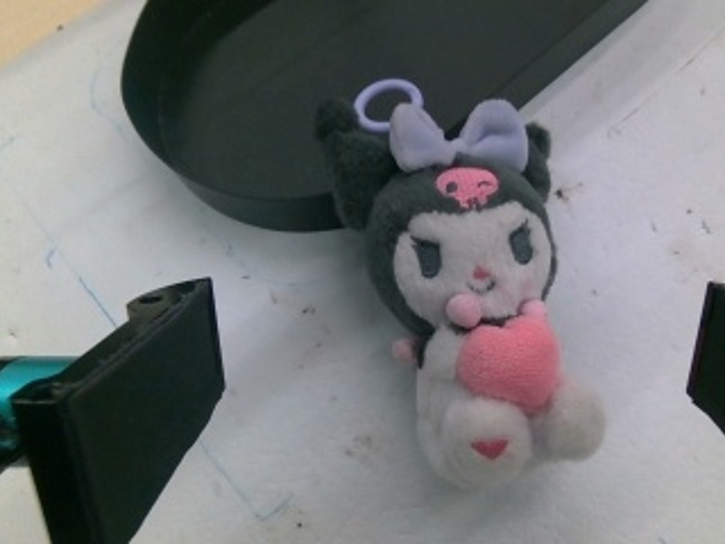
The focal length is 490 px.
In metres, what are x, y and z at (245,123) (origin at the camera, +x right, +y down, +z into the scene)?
(-0.053, -0.068, 0.231)

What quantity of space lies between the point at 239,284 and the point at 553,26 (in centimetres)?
19.1

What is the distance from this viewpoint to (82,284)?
0.215m

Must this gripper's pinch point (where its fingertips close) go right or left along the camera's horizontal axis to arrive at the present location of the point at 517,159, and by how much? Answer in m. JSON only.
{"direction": "right", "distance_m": 0.032}

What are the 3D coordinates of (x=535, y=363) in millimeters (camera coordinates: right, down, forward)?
(46, 24, 126)

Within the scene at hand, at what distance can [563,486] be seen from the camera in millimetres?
162

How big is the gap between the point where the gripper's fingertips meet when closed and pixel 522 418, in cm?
4.0

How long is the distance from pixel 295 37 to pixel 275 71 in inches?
0.89

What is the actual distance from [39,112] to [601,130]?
10.47 inches

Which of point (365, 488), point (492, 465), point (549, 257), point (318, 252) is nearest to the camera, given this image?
point (492, 465)

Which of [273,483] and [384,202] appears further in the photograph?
[273,483]

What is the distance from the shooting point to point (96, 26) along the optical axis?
10.61 inches

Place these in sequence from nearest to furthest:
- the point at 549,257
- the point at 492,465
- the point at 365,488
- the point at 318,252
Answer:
1. the point at 492,465
2. the point at 549,257
3. the point at 365,488
4. the point at 318,252

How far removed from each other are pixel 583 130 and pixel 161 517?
22.6 centimetres

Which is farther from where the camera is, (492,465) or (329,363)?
(329,363)

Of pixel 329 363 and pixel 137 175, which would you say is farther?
pixel 137 175

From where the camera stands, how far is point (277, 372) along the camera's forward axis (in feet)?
0.623

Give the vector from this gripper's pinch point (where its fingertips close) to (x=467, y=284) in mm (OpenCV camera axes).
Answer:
(11, -4, 27)

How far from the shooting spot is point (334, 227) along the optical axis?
0.206 m

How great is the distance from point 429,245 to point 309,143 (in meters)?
0.103

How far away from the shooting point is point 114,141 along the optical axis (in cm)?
24.0

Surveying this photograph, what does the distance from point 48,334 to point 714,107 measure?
29.9cm

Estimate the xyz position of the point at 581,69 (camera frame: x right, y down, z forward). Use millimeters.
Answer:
(102, -95, 220)

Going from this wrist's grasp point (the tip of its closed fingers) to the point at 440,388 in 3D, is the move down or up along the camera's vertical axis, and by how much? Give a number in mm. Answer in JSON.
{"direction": "down", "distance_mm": 26}

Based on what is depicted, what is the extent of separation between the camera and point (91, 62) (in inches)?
10.23

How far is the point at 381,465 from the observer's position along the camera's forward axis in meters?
0.173

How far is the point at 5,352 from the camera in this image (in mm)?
209
